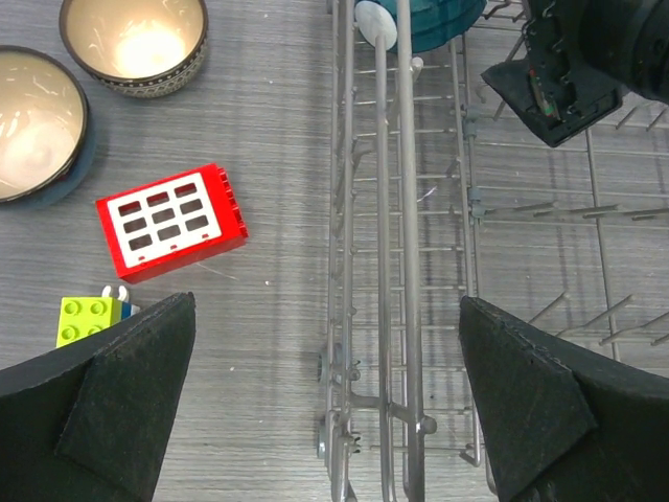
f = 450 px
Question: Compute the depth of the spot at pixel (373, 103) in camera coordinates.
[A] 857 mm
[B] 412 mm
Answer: B

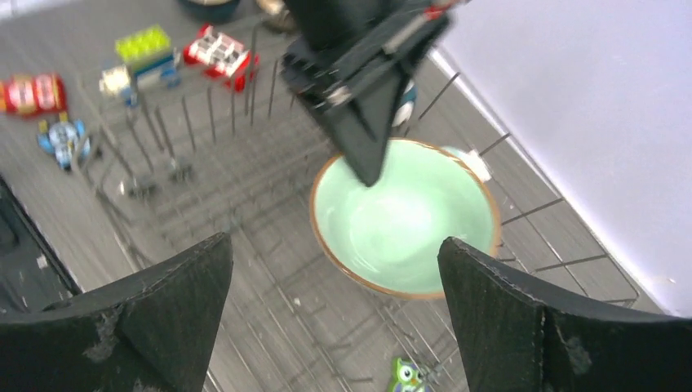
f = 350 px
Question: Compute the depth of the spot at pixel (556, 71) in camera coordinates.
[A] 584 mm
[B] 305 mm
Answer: A

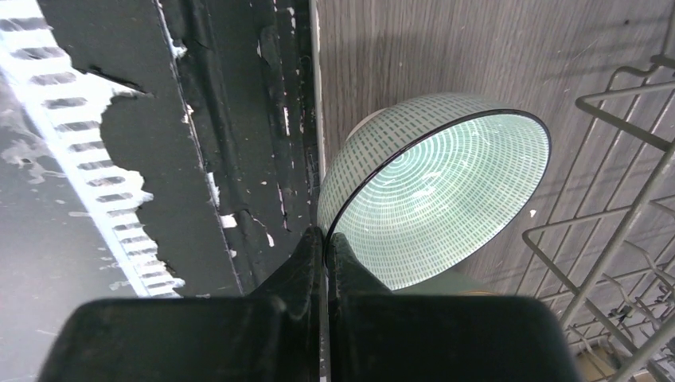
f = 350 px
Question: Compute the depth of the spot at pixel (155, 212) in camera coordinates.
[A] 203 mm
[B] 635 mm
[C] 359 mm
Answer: A

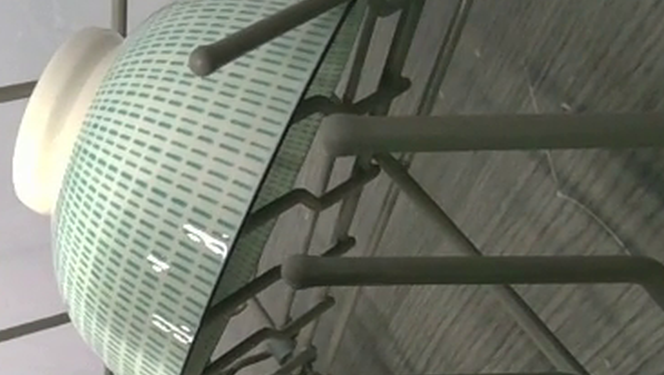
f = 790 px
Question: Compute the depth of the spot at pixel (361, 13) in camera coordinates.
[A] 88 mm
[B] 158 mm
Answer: B

